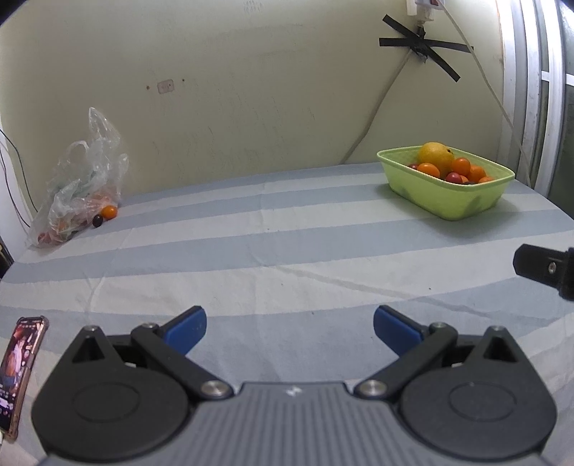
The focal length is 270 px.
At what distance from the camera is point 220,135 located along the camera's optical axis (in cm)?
48.4

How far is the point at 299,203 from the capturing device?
14.88 inches

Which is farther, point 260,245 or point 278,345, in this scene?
point 260,245

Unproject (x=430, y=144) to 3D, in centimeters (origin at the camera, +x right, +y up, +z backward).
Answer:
(22.0, 16.4, -36.9)

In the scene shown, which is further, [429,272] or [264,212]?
[264,212]

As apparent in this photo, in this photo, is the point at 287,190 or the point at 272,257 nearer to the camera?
the point at 272,257

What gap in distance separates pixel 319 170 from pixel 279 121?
12.6 cm

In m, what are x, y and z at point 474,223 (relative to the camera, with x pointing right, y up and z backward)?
(0.232, 0.029, -0.286)

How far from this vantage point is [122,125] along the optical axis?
0.442m

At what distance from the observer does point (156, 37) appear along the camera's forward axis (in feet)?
1.142

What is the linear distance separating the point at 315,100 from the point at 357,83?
0.091 metres

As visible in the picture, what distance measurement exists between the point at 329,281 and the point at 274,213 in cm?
15.4

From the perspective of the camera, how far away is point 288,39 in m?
0.384

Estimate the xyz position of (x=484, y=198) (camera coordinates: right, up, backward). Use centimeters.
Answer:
(24.4, 6.2, -27.6)

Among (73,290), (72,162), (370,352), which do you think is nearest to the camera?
(370,352)

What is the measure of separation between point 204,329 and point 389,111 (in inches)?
20.79

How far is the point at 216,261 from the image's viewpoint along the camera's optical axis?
0.931 ft

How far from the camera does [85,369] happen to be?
0.054 m

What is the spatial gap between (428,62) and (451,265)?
455 mm

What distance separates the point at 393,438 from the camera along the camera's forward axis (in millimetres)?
42

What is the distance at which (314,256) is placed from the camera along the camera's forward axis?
0.272m

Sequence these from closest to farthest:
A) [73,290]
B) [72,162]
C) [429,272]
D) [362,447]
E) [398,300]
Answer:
[362,447] → [398,300] → [429,272] → [73,290] → [72,162]

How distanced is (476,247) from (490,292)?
0.235 ft
